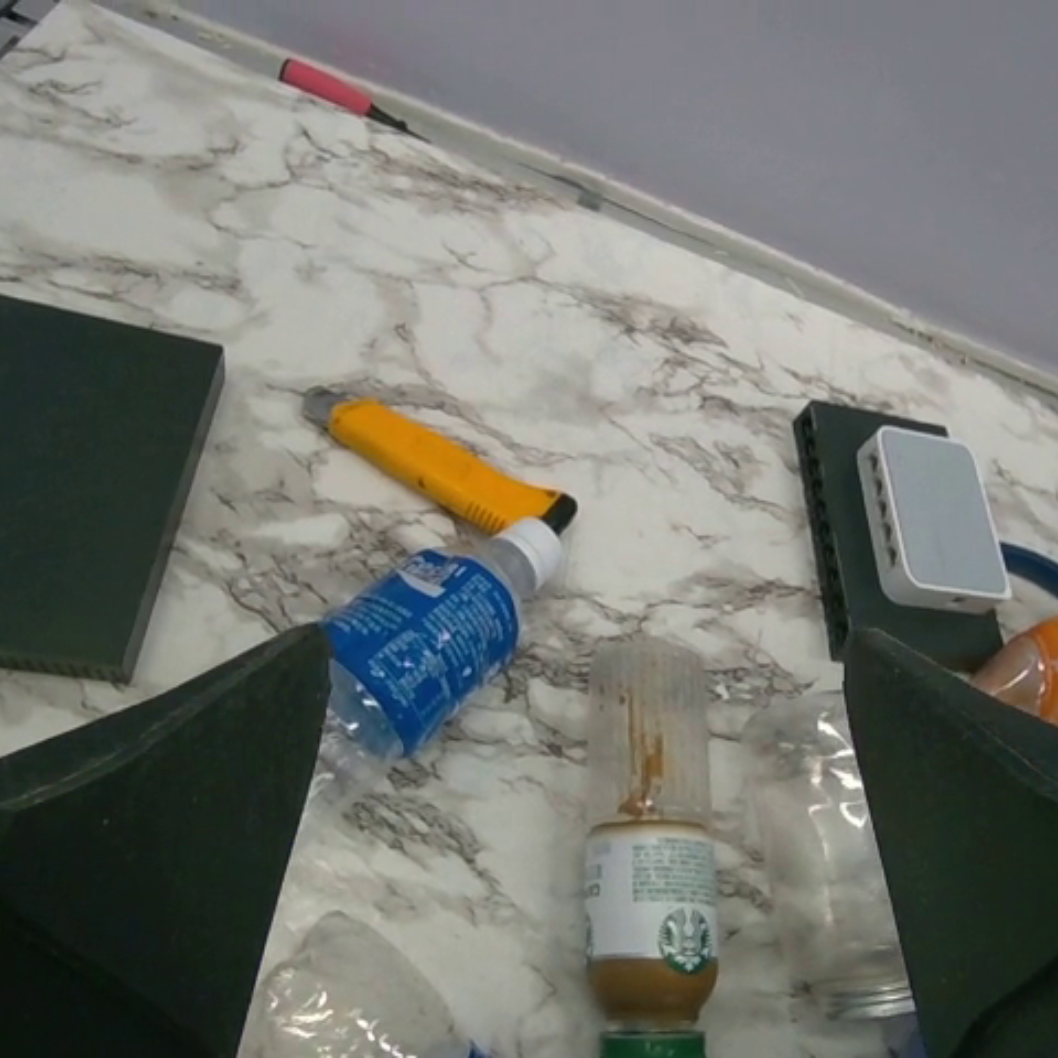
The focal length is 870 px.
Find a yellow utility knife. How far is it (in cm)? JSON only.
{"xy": [400, 446], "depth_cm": 41.8}
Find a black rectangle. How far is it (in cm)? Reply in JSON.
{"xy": [60, 424], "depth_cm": 35.8}
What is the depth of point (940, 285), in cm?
63.2
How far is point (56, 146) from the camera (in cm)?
45.1
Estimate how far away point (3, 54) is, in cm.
47.0
